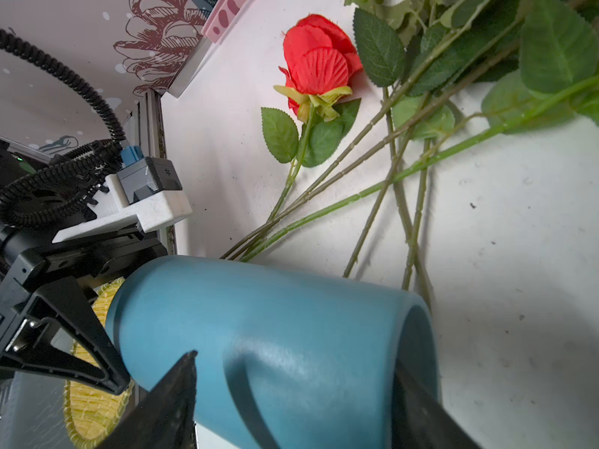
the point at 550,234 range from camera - 14.7 centimeters
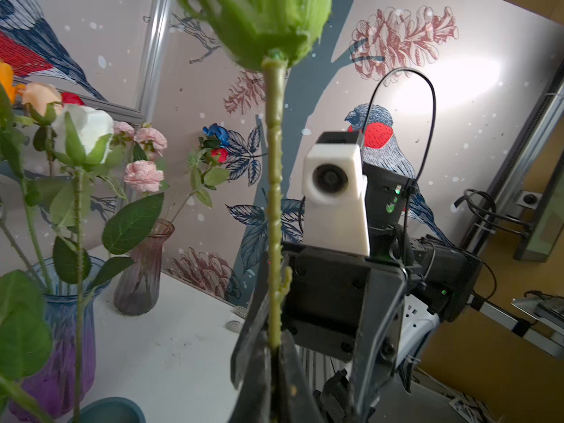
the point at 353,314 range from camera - 17.2 centimeters
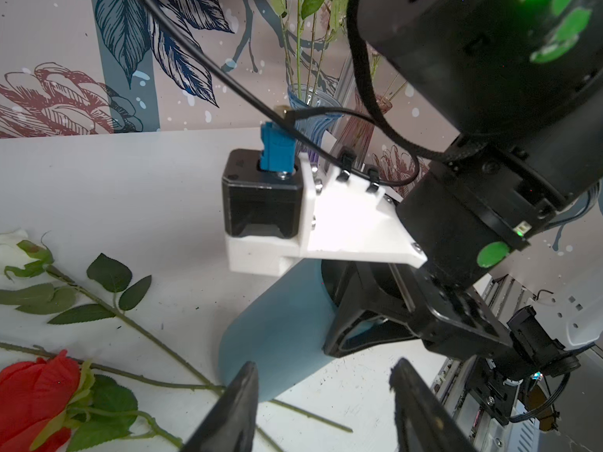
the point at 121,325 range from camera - 33.8 centimeters
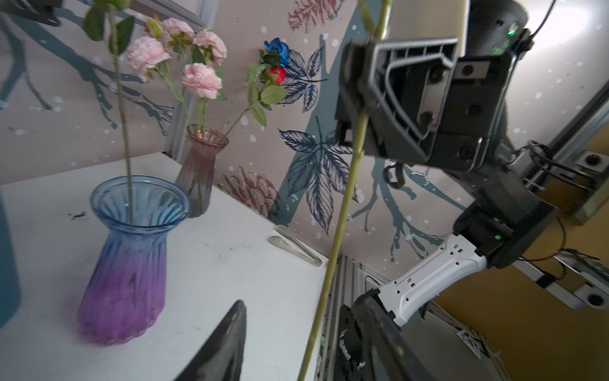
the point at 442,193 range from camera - 62.7 centimeters
